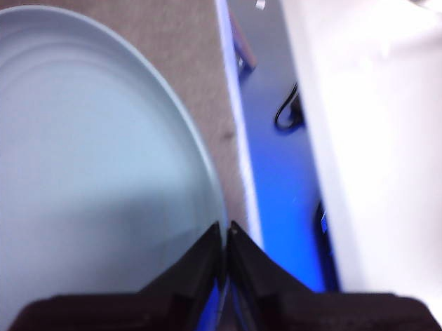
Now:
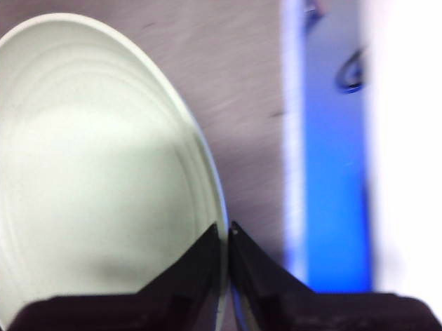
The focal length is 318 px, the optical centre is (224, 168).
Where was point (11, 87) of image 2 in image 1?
out of view
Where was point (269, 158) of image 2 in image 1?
[226, 179]
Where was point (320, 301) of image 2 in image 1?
on the gripper
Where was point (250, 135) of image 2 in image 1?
hidden
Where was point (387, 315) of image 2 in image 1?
on the gripper
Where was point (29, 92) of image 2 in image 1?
out of view
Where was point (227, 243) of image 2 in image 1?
on the gripper
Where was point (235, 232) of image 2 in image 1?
on the gripper
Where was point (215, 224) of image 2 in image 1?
on the gripper
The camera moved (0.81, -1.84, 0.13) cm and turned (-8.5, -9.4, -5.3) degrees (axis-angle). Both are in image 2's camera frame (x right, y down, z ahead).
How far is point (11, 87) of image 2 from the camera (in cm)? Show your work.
Same point in image 1: out of view, so can't triangulate
Depth by eye ≈ 18.2 cm
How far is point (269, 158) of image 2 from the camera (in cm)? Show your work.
Same point in image 1: (226, 179)
Lens distortion: small
With the camera's turn undone = (226, 179) rotated by (8.5, 9.4, 5.3) degrees = (280, 134)
Parallax in y = 134 - 158 = -24 px
Pixels from centre = 134 - 168 = -34 px
Depth = (focal length × move down - pixels from centre × move ahead) / parallax = (318 × (-1.84) - (-34) × 0.13) / (-24) = (-585.12 - (-4.42)) / (-24) = -580.7 / (-24) = 24.2 cm
